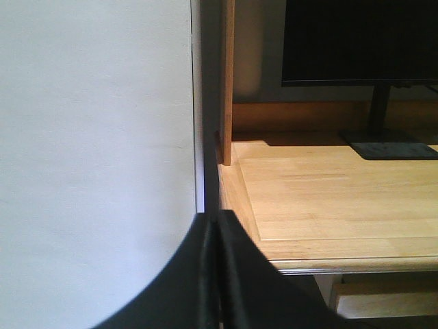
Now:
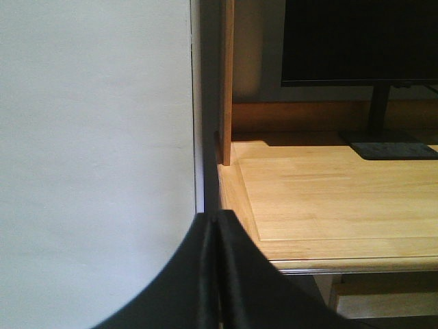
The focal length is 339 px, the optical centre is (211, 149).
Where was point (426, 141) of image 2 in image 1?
[426, 141]
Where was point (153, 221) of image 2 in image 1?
[153, 221]
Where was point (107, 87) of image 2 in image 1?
[107, 87]
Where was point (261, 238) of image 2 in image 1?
[262, 238]
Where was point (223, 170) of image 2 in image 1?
[223, 170]
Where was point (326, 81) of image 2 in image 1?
[326, 81]
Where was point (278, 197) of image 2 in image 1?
[278, 197]
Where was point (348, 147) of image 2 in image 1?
[349, 147]
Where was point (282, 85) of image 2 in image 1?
[282, 85]
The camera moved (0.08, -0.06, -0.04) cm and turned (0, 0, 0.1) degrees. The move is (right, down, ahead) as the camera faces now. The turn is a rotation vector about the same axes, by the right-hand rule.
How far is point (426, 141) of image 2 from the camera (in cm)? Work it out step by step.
In image 1: (426, 141)
Lens distortion: small
Without the rotation = (426, 141) rotated by (0, 0, -0.1) degrees = (426, 141)
Disparity in x = 426 - 426 = 0 px, too small to triangulate
Estimated depth: about 85.2 cm
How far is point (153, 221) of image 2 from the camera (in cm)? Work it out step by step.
In image 1: (153, 221)
Lens distortion: small
Without the rotation = (153, 221) rotated by (0, 0, -0.1) degrees = (153, 221)
Disparity in x = 153 - 153 = 0 px, too small to triangulate
Estimated depth: about 77.0 cm
